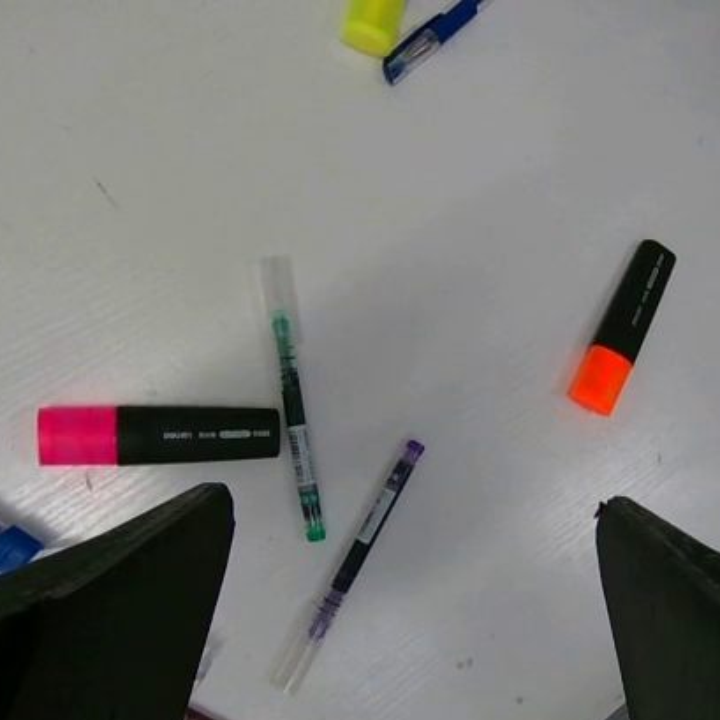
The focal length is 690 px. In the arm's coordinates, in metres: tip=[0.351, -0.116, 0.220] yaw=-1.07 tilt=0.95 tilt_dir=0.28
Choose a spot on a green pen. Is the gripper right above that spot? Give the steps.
Green pen: pixel (294, 396)
Spot straight below the gripper: (305, 475)
Error right in the image: about -0.006 m
Error up in the image: about 0.039 m
Image right, in the arm's axes = (cos(yaw), sin(yaw)) = (cos(-1.07), sin(-1.07)) = (0.480, -0.877)
Image up, in the arm's axes = (-sin(yaw), cos(yaw)) = (0.877, 0.480)
Move = error right * image right + error up * image up = -0.006 * (0.480, -0.877) + 0.039 * (0.877, 0.480) = (0.031, 0.024) m
New position = tip + move = (0.351, -0.116) + (0.031, 0.024) = (0.382, -0.092) m
Distance to move = sqrt(0.031^2 + 0.024^2) = 0.039 m
Lined up (within 0.02 m)? 0.039 >= 0.02, so no
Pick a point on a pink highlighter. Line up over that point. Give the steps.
Pink highlighter: pixel (157, 433)
Spot straight below the gripper: (305, 475)
Error right in the image: about -0.068 m
Error up in the image: about 0.019 m
Image right, in the arm's axes = (cos(yaw), sin(yaw)) = (cos(-1.07), sin(-1.07)) = (0.480, -0.877)
Image up, in the arm's axes = (-sin(yaw), cos(yaw)) = (0.877, 0.480)
Move = error right * image right + error up * image up = -0.068 * (0.480, -0.877) + 0.019 * (0.877, 0.480) = (-0.016, 0.069) m
New position = tip + move = (0.351, -0.116) + (-0.016, 0.069) = (0.335, -0.047) m
Distance to move = sqrt((-0.016)^2 + 0.069^2) = 0.071 m
Lined up already (within 0.02 m)? 0.071 >= 0.02, so no
